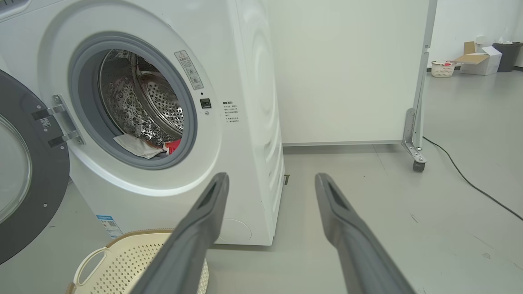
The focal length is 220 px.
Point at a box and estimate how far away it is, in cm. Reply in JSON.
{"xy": [480, 63], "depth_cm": 222.3}
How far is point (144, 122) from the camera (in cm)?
63.7
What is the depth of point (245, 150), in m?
0.484
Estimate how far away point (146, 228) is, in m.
0.677
